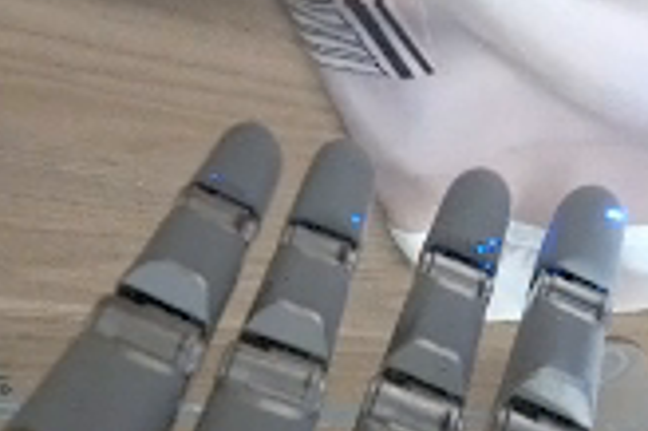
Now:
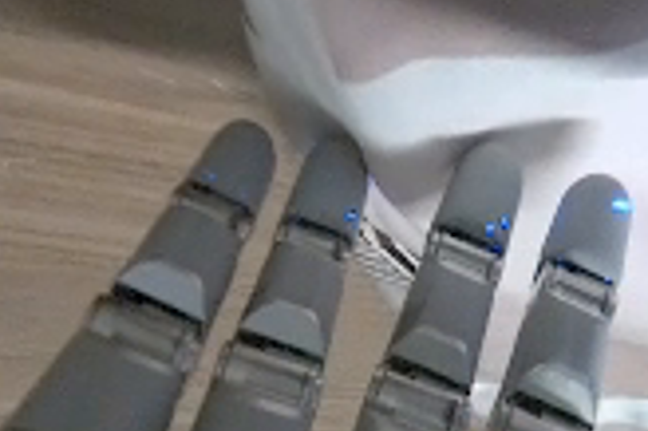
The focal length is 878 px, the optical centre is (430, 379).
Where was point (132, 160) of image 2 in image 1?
out of view
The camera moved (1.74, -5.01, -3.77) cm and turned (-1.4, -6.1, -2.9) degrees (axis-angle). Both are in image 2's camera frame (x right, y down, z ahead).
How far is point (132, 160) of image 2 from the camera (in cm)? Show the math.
In image 1: out of view, so can't triangulate
Depth ≈ 22.3 cm
